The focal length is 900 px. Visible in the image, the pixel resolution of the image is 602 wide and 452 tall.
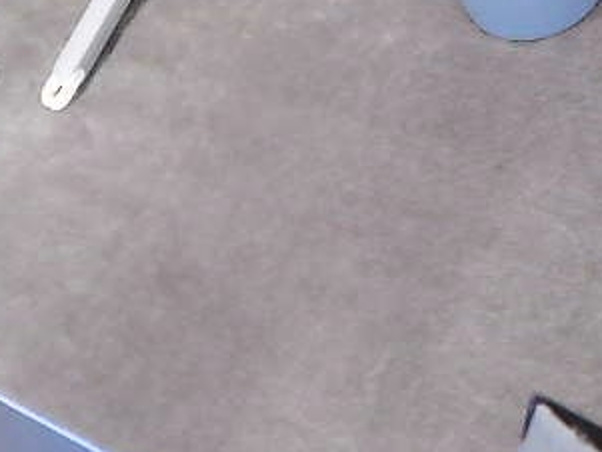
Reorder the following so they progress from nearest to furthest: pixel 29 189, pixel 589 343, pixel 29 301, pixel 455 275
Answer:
pixel 589 343 → pixel 455 275 → pixel 29 301 → pixel 29 189

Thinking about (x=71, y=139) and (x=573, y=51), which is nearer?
(x=573, y=51)

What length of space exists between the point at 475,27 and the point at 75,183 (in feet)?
0.656

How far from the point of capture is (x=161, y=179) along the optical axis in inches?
16.55

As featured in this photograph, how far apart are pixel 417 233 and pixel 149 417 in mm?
134

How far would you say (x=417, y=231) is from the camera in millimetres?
365

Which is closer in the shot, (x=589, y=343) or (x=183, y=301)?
(x=589, y=343)

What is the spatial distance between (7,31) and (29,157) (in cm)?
9.2

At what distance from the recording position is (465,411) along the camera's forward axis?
329 mm

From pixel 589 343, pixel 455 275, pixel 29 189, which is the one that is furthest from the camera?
pixel 29 189

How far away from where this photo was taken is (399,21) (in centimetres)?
41.0

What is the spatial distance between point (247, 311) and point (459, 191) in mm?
99

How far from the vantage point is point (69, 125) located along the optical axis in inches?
17.95

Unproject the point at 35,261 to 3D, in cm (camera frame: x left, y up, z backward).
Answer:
(12.9, -1.7, -42.7)

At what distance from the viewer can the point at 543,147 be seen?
36.2cm

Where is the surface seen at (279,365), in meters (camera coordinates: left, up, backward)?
(0.009, -0.056, -0.361)

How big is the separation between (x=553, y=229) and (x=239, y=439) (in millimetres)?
144

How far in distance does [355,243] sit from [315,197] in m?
0.029

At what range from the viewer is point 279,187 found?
39.6cm

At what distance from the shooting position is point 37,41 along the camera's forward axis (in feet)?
1.609

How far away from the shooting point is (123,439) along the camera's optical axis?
0.371 metres

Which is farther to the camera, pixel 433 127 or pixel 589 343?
pixel 433 127

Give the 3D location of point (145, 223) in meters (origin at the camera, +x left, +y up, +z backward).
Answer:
(0.072, 0.001, -0.413)
